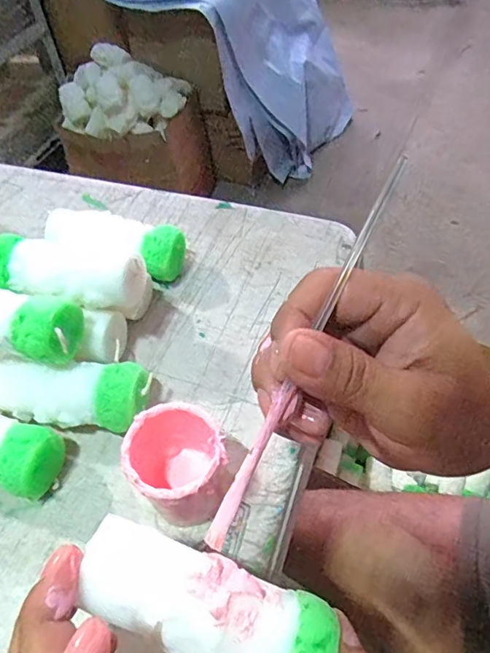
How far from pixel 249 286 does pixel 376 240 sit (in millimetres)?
1112

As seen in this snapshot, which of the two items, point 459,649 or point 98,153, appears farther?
point 98,153

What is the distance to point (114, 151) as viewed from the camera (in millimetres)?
1384

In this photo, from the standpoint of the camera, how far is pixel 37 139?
5.509 feet

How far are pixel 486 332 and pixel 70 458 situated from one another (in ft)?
4.001

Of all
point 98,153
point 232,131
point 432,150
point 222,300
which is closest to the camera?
point 222,300

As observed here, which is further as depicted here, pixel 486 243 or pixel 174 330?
pixel 486 243

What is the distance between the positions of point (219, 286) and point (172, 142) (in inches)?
42.42

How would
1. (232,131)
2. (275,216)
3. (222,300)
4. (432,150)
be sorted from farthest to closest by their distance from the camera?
(432,150) > (232,131) > (275,216) > (222,300)

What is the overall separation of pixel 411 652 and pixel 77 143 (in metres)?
1.392

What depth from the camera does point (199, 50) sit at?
1.392 metres

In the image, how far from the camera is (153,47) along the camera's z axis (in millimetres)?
1470

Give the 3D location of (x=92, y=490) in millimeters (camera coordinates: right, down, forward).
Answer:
(-93, 101, 304)

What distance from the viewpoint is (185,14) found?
132.0 centimetres

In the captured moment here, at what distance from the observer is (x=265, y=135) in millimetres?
1576

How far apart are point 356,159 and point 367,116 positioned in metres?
0.377

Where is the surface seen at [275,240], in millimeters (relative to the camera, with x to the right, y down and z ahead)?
(27, -73, 425)

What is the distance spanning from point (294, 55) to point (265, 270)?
1.489m

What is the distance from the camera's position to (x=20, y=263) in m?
0.327

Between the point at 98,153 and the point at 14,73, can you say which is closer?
the point at 98,153

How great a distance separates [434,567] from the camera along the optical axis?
1.568 feet

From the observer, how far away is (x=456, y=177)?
1632 millimetres

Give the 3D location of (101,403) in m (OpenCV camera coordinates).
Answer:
(-0.086, 0.046, 0.297)
